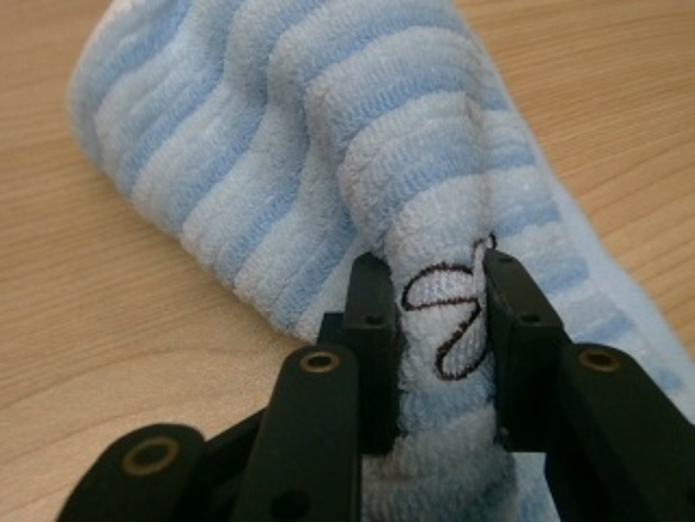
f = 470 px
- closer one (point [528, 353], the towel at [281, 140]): point [528, 353]
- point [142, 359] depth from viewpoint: 0.125 m
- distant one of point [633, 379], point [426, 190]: point [426, 190]
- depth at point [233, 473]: 0.068 m
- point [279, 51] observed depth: 0.092 m
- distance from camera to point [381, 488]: 0.084 m
